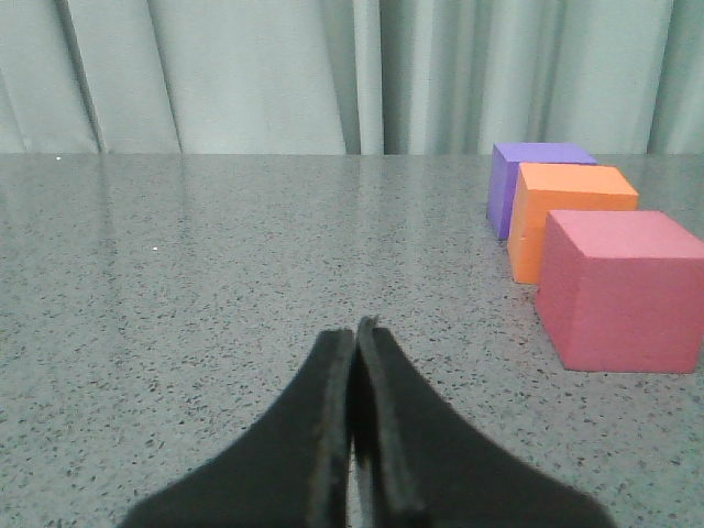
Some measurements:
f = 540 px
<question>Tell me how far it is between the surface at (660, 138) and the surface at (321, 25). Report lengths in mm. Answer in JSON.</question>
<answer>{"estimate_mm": 414}</answer>
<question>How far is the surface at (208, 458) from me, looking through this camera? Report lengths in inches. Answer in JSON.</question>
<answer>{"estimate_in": 8.1}</answer>
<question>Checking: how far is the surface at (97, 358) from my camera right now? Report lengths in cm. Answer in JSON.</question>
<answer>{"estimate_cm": 26.7}</answer>
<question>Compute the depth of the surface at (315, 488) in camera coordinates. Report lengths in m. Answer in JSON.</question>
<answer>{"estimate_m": 0.062}</answer>
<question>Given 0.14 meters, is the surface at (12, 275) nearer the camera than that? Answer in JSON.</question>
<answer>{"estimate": false}</answer>
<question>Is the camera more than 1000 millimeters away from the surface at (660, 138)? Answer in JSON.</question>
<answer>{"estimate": false}</answer>
